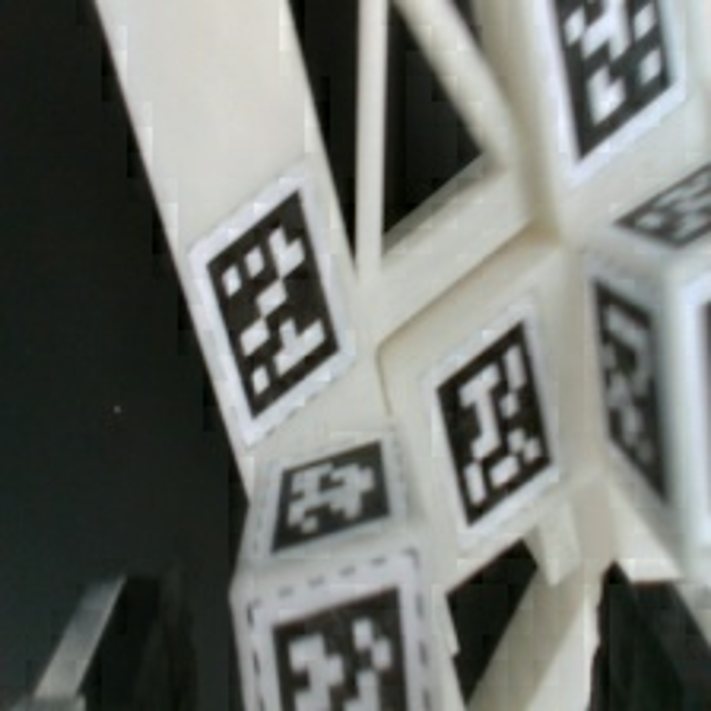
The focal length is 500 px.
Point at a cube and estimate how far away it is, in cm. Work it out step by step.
Pixel: (331, 604)
Endpoints: (234, 593), (426, 569)
Apparent size = √((426 - 234)² + (593 - 569)²) = 193 px
Physical size ≈ 3.0 cm
Depth = focal length · physical size / apparent size = 500 · 3.0 / 193 = 7.8 cm
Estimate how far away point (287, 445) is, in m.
0.102
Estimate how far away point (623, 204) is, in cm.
10.9
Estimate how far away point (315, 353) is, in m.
0.100
